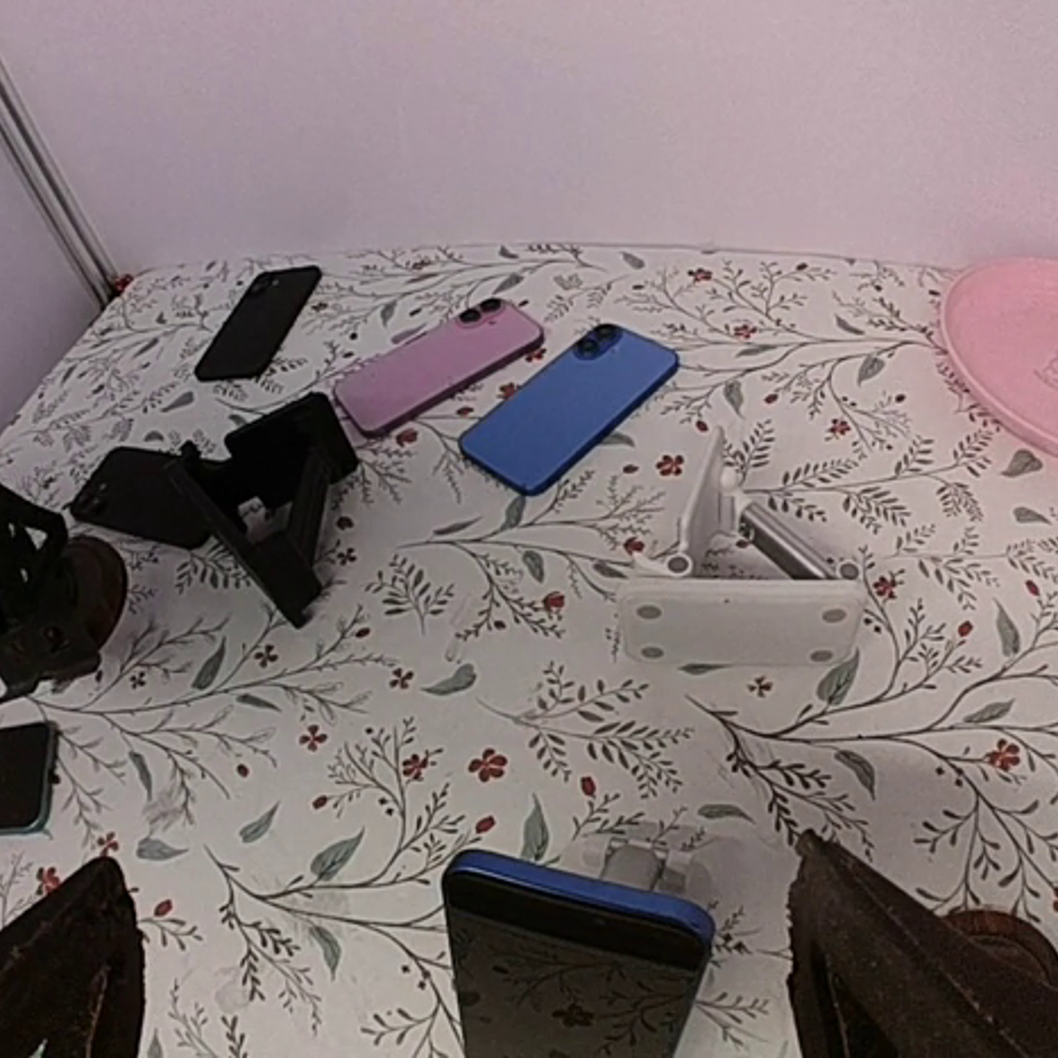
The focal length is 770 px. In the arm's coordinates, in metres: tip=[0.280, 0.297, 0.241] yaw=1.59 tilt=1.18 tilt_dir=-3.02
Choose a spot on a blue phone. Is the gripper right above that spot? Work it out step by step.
Blue phone: at (574, 966)
Going straight down, the gripper lands at: (572, 985)
Gap right in the picture: about 0.001 m
Gap up in the picture: about 0.005 m
Picture right, in the arm's axes = (cos(yaw), sin(yaw)) = (cos(1.59), sin(1.59)) = (-0.019, 1.000)
Picture up, in the arm's axes = (-sin(yaw), cos(yaw)) = (-1.000, -0.019)
Move = gap right * picture right + gap up * picture up = 0.001 * (-0.019, 1.000) + 0.005 * (-1.000, -0.019) = (-0.005, 0.001) m
Target = tip + move = (0.280, 0.297) + (-0.005, 0.001) = (0.275, 0.298) m
Distance to move = sqrt((-0.005)^2 + 0.001^2) = 0.005 m
Lined up (within 0.02 m)? 0.005 < 0.02, so yes
